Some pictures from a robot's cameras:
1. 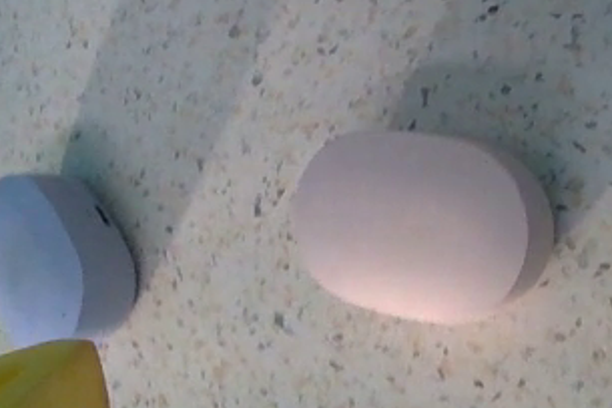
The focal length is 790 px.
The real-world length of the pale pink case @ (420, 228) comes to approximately six centimetres.
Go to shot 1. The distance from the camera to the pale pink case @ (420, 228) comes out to seventeen centimetres.
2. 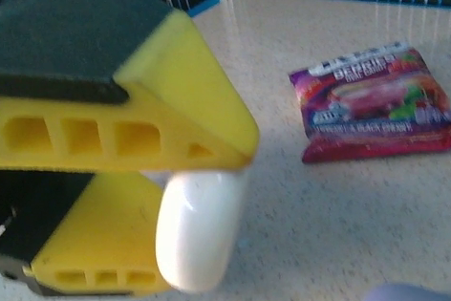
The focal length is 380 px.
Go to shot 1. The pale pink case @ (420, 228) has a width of four centimetres.
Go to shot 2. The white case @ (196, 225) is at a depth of nine centimetres.
